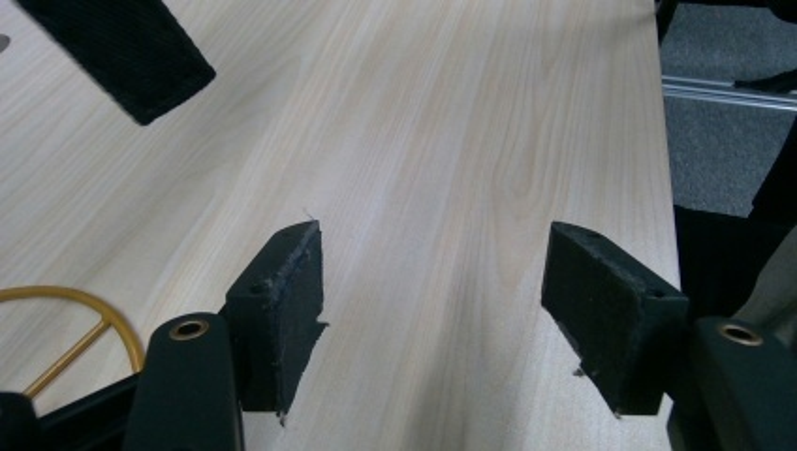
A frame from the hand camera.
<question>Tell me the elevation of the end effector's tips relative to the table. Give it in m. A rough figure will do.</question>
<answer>About 0.07 m</answer>
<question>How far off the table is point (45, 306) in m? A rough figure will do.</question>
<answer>About 0.00 m</answer>
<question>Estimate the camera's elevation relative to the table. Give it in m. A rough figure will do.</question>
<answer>About 0.17 m</answer>
